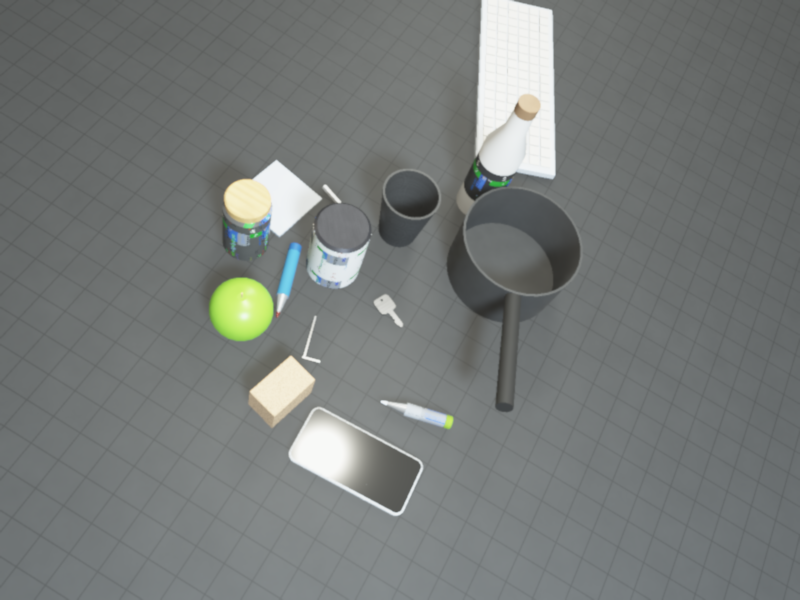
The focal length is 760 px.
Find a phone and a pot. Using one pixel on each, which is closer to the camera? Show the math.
Phone: pixel (356, 461), depth ≈ 93.5 cm
Pot: pixel (515, 258), depth ≈ 111.6 cm
Depths: 93.5 < 111.6
Closer: phone
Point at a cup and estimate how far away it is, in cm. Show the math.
Location: (409, 202)
Edges: (405, 245), (414, 169)
Span in pixels = √((414 − 405)² + (245 − 169)²) = 77 px
Actual span ≈ 10.8 cm
Depth = focal length × actual span ÷ span in pixels = 760 × 10.8 ÷ 77 = 106.6 cm
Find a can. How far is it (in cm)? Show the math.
Location: (337, 245)
Edges: (311, 236), (364, 254)
Span in pixels = √((364 − 311)² + (254 − 236)²) = 56 px
Actual span ≈ 7.0 cm
Depth = focal length × actual span ÷ span in pixels = 760 × 7.0 ÷ 56 = 95.0 cm
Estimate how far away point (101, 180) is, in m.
1.034
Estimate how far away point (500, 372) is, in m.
0.912
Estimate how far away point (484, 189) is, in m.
1.069
